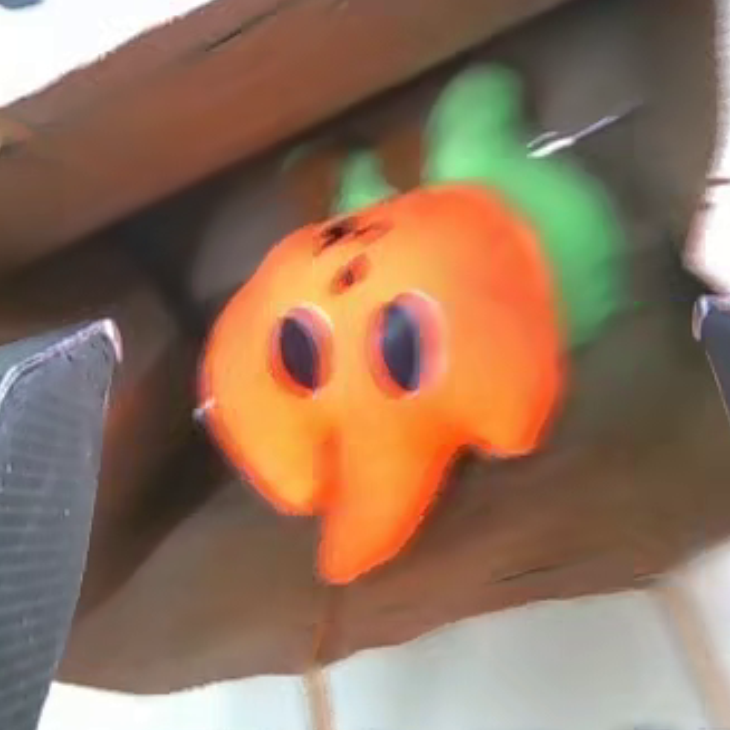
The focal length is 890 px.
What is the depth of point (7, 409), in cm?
7.5
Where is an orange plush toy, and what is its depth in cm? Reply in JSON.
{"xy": [400, 338], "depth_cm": 18.9}
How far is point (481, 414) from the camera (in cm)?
18.9
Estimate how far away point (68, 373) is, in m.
0.092
